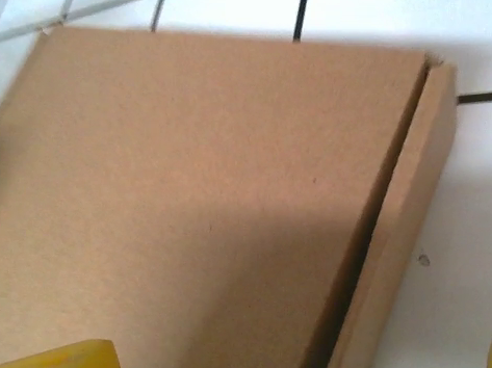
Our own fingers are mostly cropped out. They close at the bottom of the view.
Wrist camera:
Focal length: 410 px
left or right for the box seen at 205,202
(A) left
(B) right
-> (A)
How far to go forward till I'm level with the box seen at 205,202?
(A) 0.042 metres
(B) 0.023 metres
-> (A)
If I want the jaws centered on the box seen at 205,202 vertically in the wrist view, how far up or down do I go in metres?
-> up by 0.019 metres
